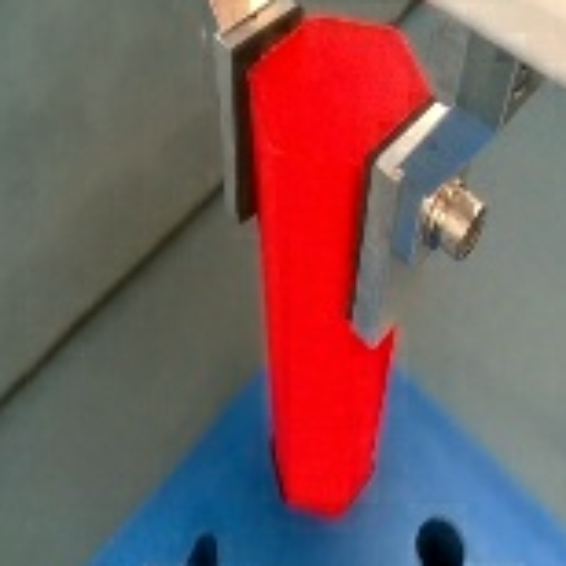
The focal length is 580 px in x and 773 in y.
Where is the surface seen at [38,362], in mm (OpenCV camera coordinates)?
(-138, 34, 321)

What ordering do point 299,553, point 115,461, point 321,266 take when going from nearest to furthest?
1. point 321,266
2. point 299,553
3. point 115,461

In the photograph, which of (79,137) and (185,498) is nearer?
(185,498)

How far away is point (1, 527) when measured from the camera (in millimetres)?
281

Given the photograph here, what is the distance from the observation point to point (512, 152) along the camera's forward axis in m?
0.39

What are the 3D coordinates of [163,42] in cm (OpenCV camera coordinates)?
(-7.3, -10.9, 36.0)

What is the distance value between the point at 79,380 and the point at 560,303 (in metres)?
0.28

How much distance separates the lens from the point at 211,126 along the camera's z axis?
377mm

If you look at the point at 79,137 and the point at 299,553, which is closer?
the point at 299,553

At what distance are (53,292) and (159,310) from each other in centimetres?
6.0

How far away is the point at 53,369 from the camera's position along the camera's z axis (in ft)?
1.07

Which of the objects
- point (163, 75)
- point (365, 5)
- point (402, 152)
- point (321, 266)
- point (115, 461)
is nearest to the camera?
point (402, 152)

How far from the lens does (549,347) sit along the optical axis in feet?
1.04

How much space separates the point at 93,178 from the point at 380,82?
25.0cm

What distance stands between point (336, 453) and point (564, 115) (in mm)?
315

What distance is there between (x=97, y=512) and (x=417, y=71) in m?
0.23

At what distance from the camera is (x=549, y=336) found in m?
0.32

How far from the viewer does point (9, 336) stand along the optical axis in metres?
0.31

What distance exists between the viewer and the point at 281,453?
19.3cm

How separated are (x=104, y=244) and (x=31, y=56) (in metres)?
0.08

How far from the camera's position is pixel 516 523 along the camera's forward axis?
21.8cm

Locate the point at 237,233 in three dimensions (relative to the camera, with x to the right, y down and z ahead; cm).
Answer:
(-2.9, -2.3, 36.8)

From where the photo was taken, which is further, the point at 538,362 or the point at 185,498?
the point at 538,362
